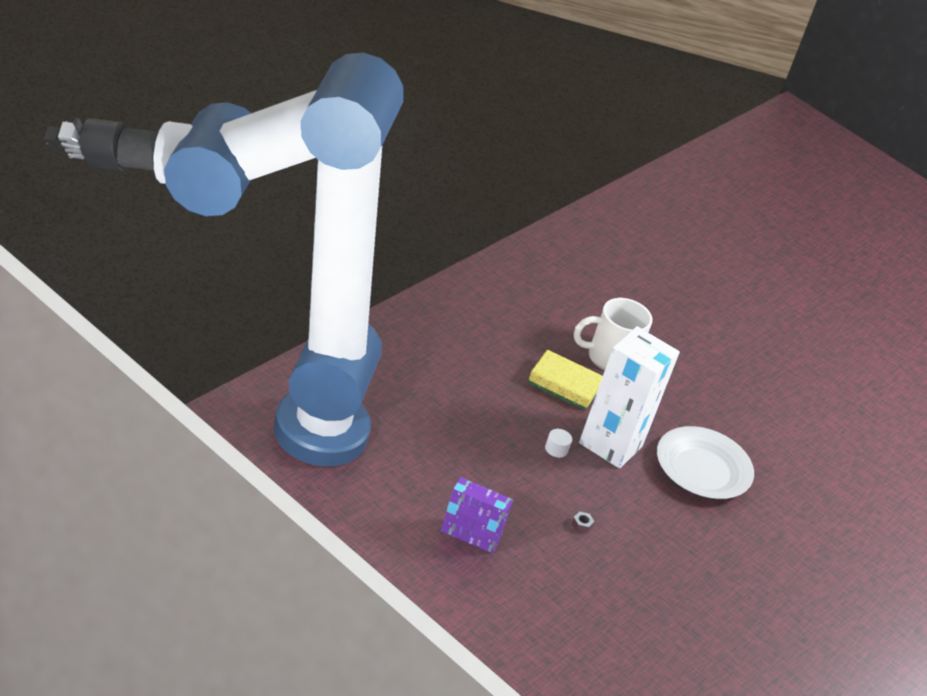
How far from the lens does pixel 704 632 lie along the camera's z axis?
8.117 ft

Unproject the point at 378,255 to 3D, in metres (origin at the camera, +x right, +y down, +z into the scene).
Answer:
(-0.201, -0.219, 4.367)

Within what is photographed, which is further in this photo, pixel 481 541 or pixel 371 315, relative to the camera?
pixel 371 315

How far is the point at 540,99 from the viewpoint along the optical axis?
5043 millimetres

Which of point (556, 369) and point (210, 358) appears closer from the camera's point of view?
point (556, 369)

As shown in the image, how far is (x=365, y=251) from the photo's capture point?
2.360 m

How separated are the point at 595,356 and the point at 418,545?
516 millimetres

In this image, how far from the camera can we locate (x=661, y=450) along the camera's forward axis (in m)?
2.706

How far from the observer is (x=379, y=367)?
2733 mm

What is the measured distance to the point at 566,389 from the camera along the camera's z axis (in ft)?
9.029

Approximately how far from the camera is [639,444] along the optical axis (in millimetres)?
2703

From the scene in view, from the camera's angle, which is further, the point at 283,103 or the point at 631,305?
the point at 631,305

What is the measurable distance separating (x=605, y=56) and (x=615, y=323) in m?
2.556

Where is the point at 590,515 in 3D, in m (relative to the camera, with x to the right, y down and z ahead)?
(0.178, 0.234, 2.575)

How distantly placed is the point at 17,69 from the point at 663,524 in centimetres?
262.3

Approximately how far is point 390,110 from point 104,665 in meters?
0.744

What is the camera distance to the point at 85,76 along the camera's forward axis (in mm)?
4656
